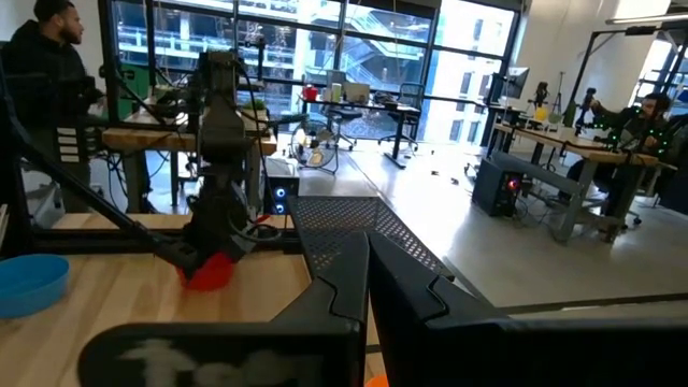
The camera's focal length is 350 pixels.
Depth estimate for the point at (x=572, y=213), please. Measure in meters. ~3.04 m
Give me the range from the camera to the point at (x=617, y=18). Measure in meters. ~3.84 m
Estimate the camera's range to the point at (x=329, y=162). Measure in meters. ~4.47 m
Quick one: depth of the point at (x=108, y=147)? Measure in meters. ~1.62 m
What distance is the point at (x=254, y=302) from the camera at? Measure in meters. ~0.62 m
